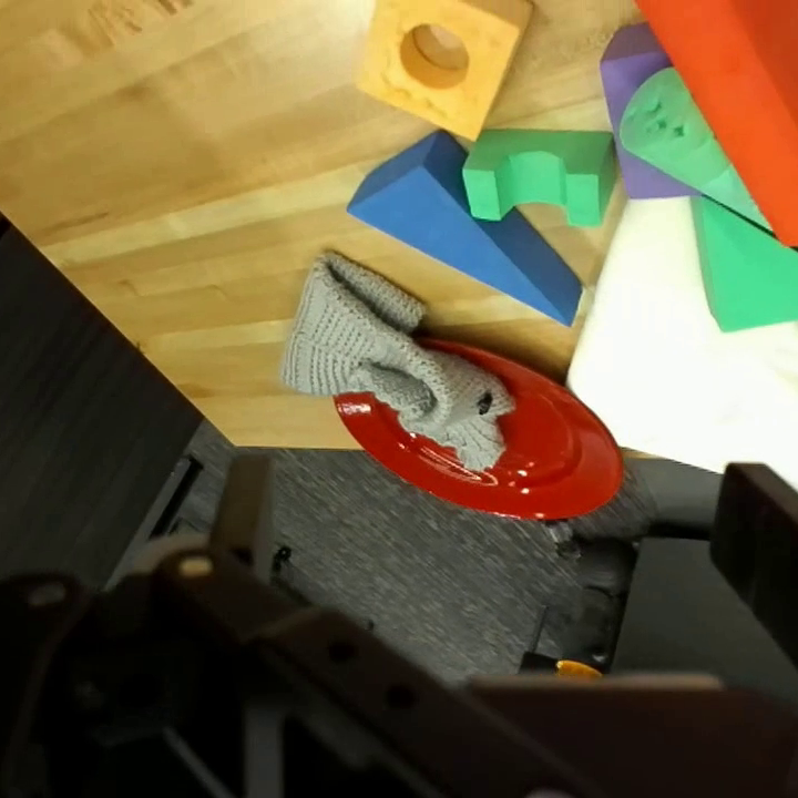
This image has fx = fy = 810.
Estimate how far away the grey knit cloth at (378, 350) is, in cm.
66.6
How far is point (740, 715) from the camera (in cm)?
9.2
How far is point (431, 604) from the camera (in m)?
4.283
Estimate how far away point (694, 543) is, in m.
2.880
